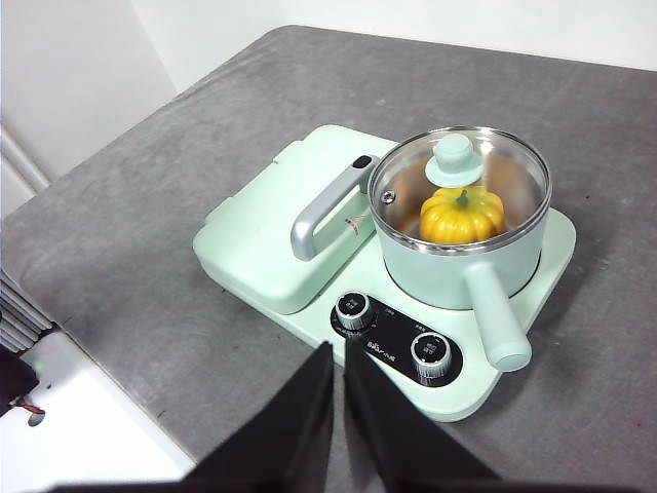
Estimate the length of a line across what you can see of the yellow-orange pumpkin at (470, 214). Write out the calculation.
Physical size ~ 7.8 cm
Edge pixels: (420, 214), (504, 214)
Apparent size = 504 - 420 = 84 px
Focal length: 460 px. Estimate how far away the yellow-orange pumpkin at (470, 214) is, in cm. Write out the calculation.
Depth = focal length * physical size / apparent size = 460 * 7.8 / 84 = 42.7 cm
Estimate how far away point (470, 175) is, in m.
0.391
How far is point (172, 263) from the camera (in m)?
0.638
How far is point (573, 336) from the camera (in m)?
0.447
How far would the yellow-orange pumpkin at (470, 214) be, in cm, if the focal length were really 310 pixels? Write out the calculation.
Depth = focal length * physical size / apparent size = 310 * 7.8 / 84 = 28.8 cm
